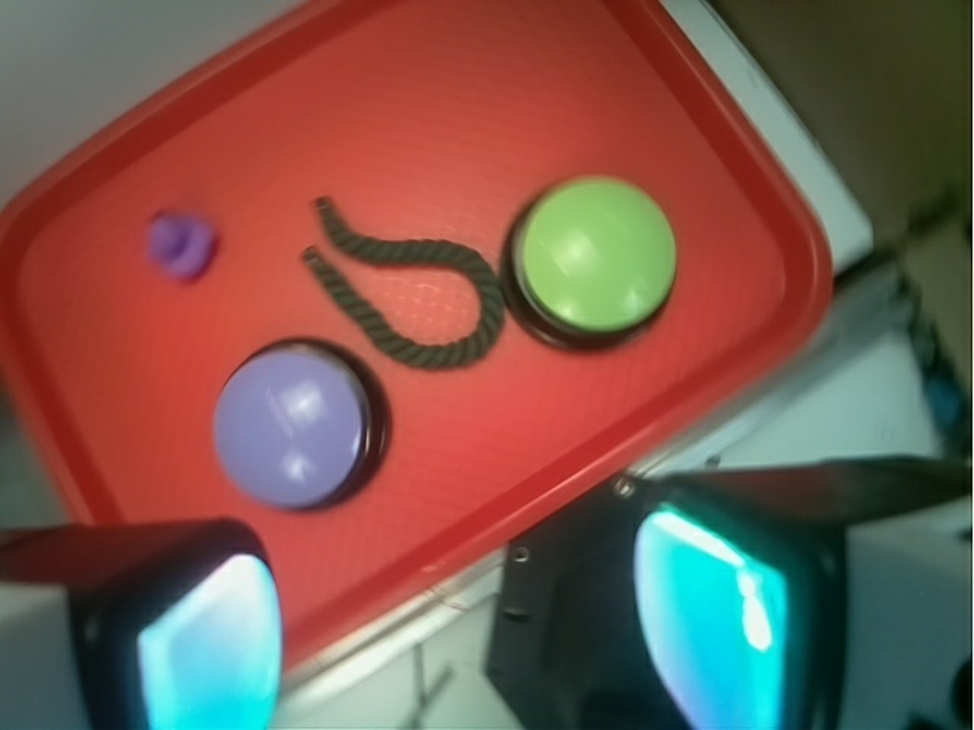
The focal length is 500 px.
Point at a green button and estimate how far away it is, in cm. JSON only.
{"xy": [597, 250], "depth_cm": 22.8}
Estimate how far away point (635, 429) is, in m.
0.248
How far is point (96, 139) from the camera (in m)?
0.264
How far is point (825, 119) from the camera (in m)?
0.255
